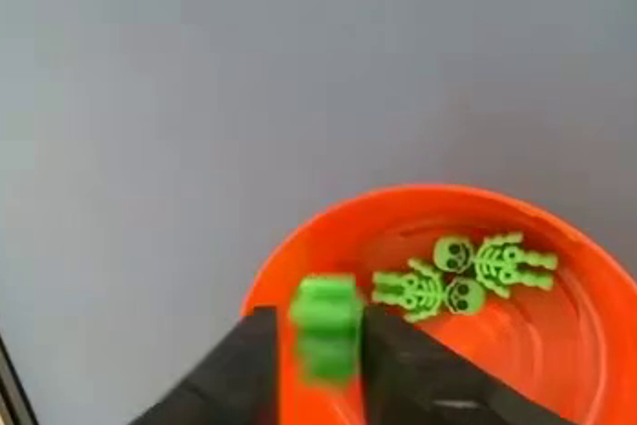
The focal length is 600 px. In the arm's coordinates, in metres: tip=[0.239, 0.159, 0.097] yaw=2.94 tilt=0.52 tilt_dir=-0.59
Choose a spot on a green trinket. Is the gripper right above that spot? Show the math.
Green trinket: at (323, 327)
Going straight down, the gripper lands at: (331, 326)
Gap right in the image ≈ -0.002 m
Gap up in the image ≈ 0.000 m
Image right, in the arm's axes = (cos(yaw), sin(yaw)) = (cos(2.94), sin(2.94)) = (-0.980, 0.200)
Image up, in the arm's axes = (-sin(yaw), cos(yaw)) = (-0.200, -0.980)
Move = gap right · image right + gap up · image up = -0.002 · (-0.980, 0.200) + 0.000 · (-0.200, -0.980) = (0.002, 0.000) m
New position = tip + move = (0.239, 0.159) + (0.002, 0.000) = (0.241, 0.159) m
Length of the move = √(0.002² + 0.000²) = 0.002 m
Lined up (within 0.02 m)? 0.002 < 0.02, so yes
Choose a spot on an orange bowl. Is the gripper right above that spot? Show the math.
Orange bowl: at (597, 345)
Going straight down, the gripper lands at: (331, 326)
Gap right in the image ≈ 0.049 m
Gap up in the image ≈ -0.027 m
Image right, in the arm's axes = (cos(yaw), sin(yaw)) = (cos(2.94), sin(2.94)) = (-0.980, 0.200)
Image up, in the arm's axes = (-sin(yaw), cos(yaw)) = (-0.200, -0.980)
Move = gap right · image right + gap up · image up = 0.049 · (-0.980, 0.200) + (-0.027) · (-0.200, -0.980) = (-0.043, 0.036) m
New position = tip + move = (0.239, 0.159) + (-0.043, 0.036) = (0.196, 0.195) m
Length of the move = √((-0.043)² + 0.036²) = 0.056 m
Lined up (within 0.02 m)? 0.056 ≥ 0.02, so no
